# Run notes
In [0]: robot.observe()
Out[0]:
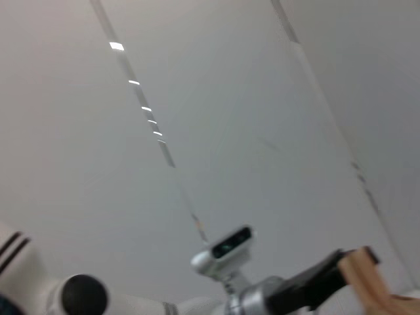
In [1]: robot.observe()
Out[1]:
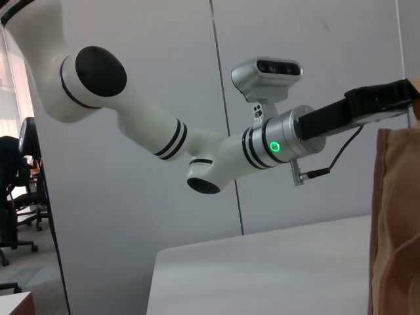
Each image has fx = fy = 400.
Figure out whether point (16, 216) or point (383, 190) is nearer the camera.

Point (383, 190) is nearer.

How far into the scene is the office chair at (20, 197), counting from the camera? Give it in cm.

About 409.5 centimetres from the camera.

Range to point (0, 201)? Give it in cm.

Point (0, 201) sits about 325.9 centimetres away.

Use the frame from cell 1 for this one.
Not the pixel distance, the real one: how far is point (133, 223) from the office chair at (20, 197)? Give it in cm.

My estimate is 371.7 centimetres.

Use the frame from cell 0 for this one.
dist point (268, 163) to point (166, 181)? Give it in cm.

Close to 24.5 centimetres.

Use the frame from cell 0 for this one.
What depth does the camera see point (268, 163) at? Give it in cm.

Maybe 94.7 centimetres.

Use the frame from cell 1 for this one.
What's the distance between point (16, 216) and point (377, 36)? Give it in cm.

Roughly 354.5 centimetres in a straight line.

